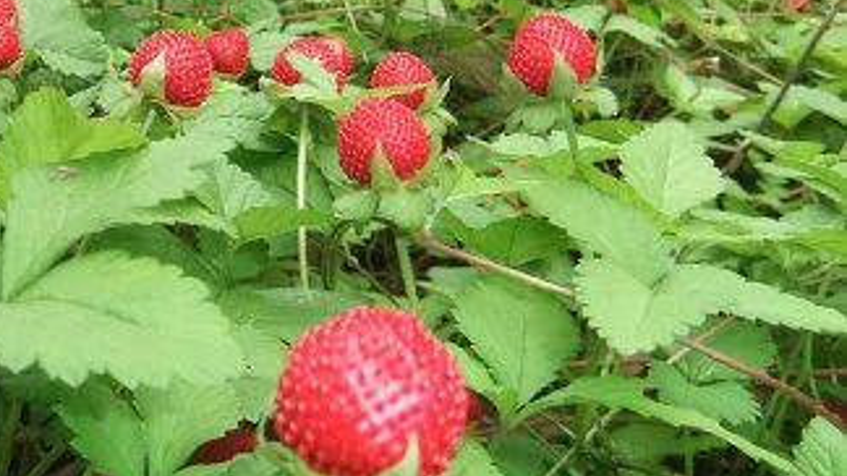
Q: How far apart, point to point, are the ripe red strawberry at 372,396 and the trifoliate leaf at 105,325? [centimeters] Tell me briefly.
A: Looks like 3.0 cm.
Q: How far off is the ripe red strawberry at 372,396 from whoever took this picture? [centimeters] Tell me briefly.
A: It's about 13.8 cm away.
